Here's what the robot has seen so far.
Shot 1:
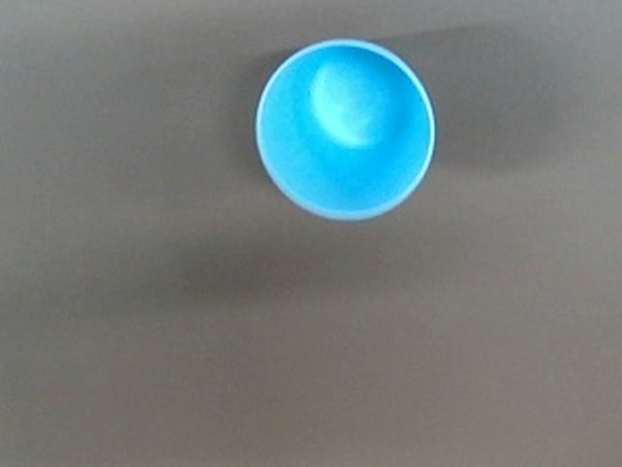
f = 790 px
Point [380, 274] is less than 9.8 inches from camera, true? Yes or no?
no

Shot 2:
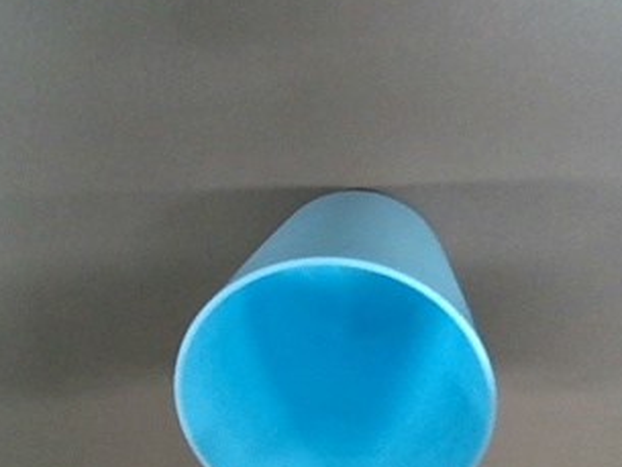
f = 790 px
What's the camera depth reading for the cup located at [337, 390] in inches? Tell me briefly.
From the lens, the cup located at [337, 390] is about 9.8 inches away.

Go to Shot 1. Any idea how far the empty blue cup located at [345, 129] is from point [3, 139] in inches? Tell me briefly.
Going straight from the empty blue cup located at [345, 129] to point [3, 139] covers 7.7 inches.

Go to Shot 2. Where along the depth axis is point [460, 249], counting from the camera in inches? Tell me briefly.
Measured from the camera, point [460, 249] is 10.0 inches away.

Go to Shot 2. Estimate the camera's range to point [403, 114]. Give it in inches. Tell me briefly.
Relative to the camera, point [403, 114] sits at a depth of 9.5 inches.

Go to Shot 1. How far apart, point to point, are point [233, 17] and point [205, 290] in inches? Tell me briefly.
Going straight from point [233, 17] to point [205, 290] covers 6.2 inches.

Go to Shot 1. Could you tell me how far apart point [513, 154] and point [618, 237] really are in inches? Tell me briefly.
As the crow flies, point [513, 154] to point [618, 237] is 3.0 inches.

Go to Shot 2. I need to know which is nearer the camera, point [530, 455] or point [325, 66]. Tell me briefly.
Between point [530, 455] and point [325, 66], the lens is nearest to point [325, 66].

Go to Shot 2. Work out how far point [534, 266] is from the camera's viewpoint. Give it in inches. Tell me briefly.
Point [534, 266] sits 10.0 inches from the camera.

